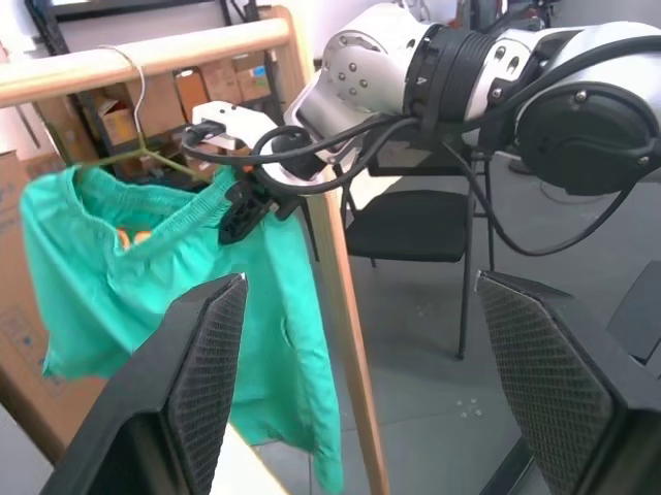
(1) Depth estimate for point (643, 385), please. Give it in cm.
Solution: approx. 6.0 cm
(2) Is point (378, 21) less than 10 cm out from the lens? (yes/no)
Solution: no
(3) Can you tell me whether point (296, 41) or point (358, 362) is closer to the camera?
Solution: point (296, 41)
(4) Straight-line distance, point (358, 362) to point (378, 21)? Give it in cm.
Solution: approx. 46.0 cm
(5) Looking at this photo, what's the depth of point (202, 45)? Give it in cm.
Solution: approx. 36.4 cm
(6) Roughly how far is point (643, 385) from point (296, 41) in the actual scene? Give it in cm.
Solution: approx. 41.4 cm
